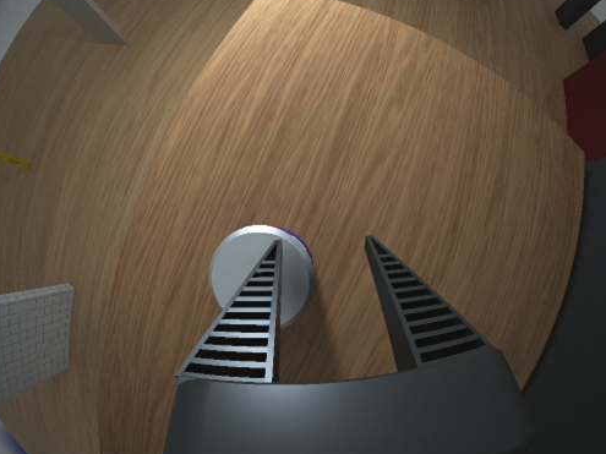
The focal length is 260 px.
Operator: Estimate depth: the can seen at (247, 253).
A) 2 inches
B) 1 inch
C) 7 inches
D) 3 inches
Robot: C)
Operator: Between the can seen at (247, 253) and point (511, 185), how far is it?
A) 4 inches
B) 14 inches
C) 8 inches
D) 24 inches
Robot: B)
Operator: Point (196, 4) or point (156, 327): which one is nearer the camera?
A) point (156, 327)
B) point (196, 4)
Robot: A)
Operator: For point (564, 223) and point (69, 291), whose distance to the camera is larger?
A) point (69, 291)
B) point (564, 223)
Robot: A)
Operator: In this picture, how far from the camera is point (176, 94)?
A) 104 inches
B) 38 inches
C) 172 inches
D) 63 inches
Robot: B)
